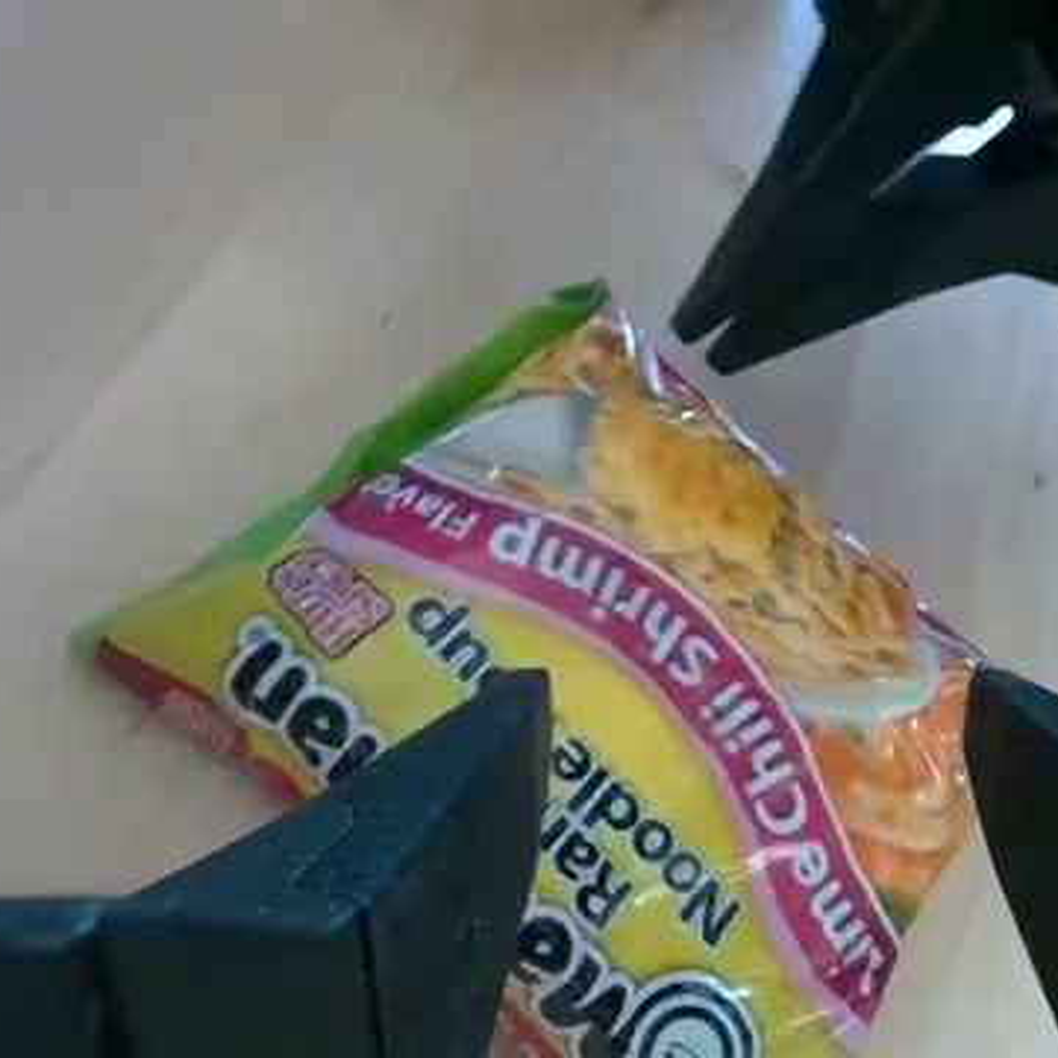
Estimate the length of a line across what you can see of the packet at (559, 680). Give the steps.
Actual span: about 13.5 cm
Opposite edges: (337, 462), (881, 995)
Apparent span = sqrt((881 - 337)^2 + (995 - 462)^2) = 762 px
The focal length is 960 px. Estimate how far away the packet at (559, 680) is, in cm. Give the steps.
Depth = focal length * actual span / apparent span = 960 * 13.5 / 762 = 17.0 cm
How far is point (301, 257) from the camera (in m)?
0.200
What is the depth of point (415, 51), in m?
0.235
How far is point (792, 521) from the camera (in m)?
0.179
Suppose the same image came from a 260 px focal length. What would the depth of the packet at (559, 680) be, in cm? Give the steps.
Depth = focal length * actual span / apparent span = 260 * 13.5 / 762 = 4.6 cm
